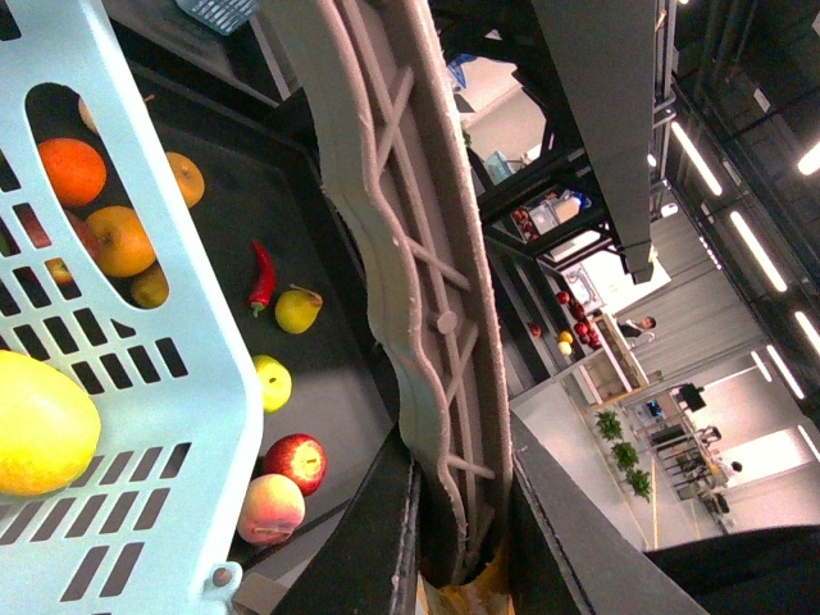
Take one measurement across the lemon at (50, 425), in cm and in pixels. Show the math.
Physical size ≈ 6.1 cm
Opposite edges: (50, 367), (50, 491)
Size in the image = 491 - 367 = 124 px
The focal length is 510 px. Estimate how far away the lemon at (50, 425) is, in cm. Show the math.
Distance = focal length * physical size / size in the image = 510 * 6.1 / 124 = 25.1 cm
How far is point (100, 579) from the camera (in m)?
0.20
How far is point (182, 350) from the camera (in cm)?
26.5
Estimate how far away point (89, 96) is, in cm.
21.6
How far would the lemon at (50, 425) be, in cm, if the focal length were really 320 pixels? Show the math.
Distance = focal length * physical size / size in the image = 320 * 6.1 / 124 = 15.7 cm
